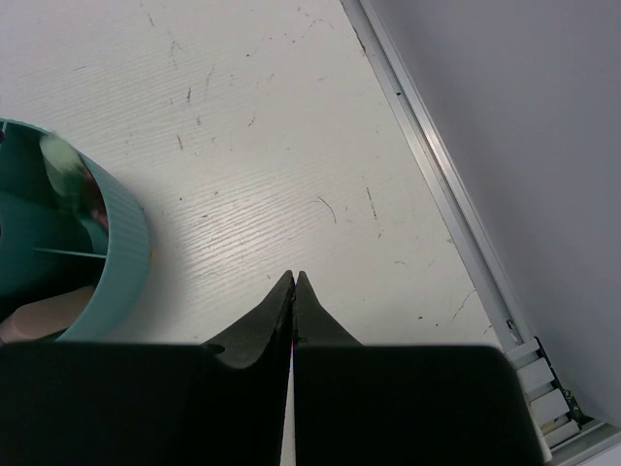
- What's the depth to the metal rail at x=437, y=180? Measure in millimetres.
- 344 mm.
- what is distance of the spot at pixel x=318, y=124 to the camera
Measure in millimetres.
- 337 mm.
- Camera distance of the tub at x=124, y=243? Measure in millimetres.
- 232 mm.
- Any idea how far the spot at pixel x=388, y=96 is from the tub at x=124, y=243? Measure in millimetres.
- 257 mm.
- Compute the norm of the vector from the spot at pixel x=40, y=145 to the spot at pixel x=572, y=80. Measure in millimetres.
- 339 mm.
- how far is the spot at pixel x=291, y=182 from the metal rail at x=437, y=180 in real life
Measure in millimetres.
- 132 mm.
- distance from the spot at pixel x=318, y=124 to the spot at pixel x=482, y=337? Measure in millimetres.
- 232 mm.
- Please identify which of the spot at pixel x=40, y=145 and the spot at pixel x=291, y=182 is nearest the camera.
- The spot at pixel x=40, y=145.
